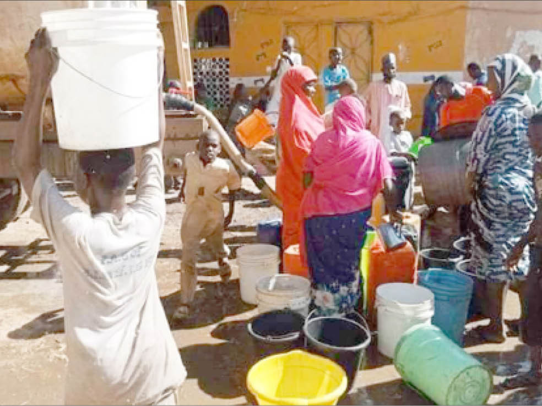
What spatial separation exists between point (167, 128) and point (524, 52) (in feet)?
30.9

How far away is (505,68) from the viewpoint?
13.5 feet

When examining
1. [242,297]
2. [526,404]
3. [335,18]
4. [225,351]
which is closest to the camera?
[526,404]

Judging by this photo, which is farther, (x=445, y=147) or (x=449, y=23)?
(x=449, y=23)

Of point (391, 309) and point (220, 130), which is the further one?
point (220, 130)

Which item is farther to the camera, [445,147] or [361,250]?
[445,147]

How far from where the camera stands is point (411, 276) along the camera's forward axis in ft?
13.9

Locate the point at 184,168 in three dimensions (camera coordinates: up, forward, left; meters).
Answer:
(0.29, 4.90, 0.72)

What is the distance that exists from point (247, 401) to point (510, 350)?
6.24ft

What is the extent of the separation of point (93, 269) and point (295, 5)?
10.9 m

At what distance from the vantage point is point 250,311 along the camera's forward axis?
4755 millimetres

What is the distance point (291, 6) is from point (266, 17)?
548 mm

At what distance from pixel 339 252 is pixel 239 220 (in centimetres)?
346

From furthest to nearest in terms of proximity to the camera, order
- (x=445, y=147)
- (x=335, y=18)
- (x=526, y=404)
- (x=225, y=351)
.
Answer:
(x=335, y=18), (x=445, y=147), (x=225, y=351), (x=526, y=404)

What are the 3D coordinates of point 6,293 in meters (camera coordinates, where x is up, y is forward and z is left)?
(-0.79, 5.10, 2.31)

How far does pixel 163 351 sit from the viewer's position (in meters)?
2.01

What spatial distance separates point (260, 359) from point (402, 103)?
5.06m

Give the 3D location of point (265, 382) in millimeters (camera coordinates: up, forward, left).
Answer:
(-873, 2866, 28)

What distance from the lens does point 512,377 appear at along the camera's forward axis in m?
3.62

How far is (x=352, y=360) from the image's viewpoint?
132 inches

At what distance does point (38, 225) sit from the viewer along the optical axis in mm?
6795

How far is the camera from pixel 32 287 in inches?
206

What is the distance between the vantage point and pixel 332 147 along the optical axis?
3.88 metres
